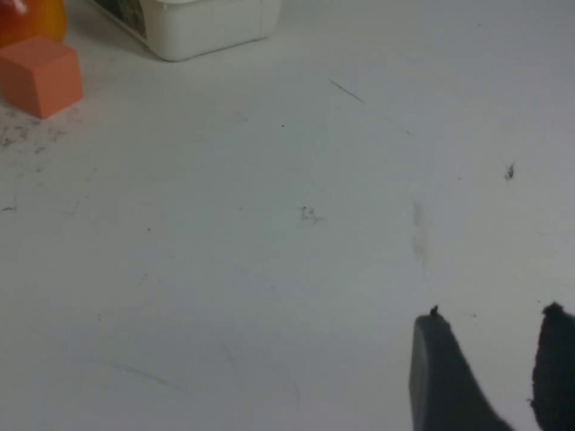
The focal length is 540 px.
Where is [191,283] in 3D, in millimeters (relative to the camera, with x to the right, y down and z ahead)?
(-48, 34, 270)

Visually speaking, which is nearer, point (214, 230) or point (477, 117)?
point (214, 230)

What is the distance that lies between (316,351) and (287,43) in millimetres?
303

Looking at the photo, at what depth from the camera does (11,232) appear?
0.28m

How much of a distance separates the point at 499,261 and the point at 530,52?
0.895ft

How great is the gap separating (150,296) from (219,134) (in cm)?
13.9

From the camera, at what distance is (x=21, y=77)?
0.33 metres

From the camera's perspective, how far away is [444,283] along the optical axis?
0.29 meters

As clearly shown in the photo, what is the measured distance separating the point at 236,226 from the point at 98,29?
0.26 metres

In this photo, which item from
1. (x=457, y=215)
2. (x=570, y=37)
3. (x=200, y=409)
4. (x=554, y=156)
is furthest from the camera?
(x=570, y=37)

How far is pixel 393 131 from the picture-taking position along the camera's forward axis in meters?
0.39

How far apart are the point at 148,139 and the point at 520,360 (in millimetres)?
251

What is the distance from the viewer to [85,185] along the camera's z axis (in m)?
0.32

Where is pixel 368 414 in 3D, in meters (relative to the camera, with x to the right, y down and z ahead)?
(0.034, 0.085, 0.230)

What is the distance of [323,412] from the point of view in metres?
0.23

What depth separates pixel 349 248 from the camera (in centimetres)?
29.8

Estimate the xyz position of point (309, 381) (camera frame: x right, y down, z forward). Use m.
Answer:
(0.010, 0.073, 0.238)

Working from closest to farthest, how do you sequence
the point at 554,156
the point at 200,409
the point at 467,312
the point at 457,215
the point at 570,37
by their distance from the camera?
the point at 200,409
the point at 467,312
the point at 457,215
the point at 554,156
the point at 570,37

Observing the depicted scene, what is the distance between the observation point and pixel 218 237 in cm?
29.5

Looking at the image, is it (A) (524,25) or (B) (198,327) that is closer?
(B) (198,327)

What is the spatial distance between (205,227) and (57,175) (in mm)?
96

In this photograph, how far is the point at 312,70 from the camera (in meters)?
0.44

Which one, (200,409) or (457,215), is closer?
(200,409)
